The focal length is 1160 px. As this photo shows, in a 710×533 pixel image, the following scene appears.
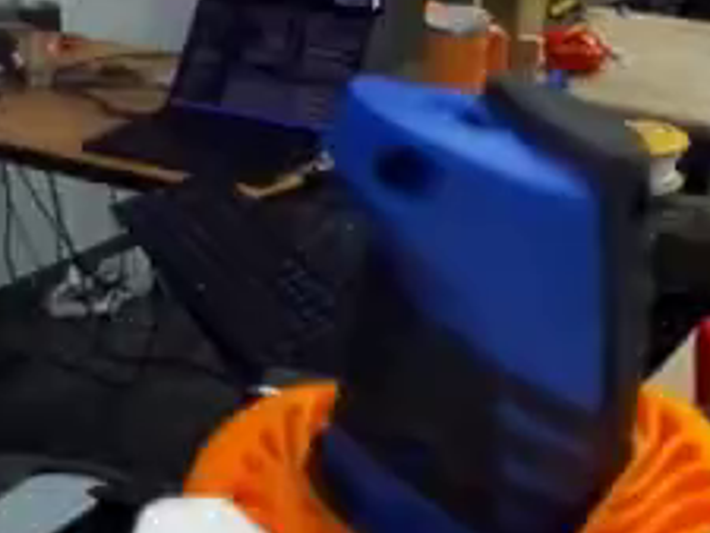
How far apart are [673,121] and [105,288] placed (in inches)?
61.53

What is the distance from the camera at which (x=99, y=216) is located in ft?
10.425

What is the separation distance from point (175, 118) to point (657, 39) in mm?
1319

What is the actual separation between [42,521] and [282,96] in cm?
150.2

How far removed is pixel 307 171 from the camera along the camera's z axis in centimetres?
167.9

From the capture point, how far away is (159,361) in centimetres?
271.0

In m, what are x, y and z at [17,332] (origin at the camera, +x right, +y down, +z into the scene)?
(-0.797, 0.160, 2.815)

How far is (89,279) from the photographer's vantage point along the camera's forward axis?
3005mm

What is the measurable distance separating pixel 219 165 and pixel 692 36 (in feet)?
5.000

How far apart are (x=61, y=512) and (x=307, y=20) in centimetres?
156.6

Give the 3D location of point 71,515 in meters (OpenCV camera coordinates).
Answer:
(-0.101, 0.090, 0.420)

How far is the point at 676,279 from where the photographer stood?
2.837 metres

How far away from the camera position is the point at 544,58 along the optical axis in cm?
229.9

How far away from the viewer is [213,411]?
98.54 inches

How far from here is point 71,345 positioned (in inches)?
109.00

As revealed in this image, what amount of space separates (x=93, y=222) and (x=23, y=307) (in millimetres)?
330

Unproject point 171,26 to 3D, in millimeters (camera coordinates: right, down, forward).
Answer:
(-488, -646, 3202)

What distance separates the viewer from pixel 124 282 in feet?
10.030
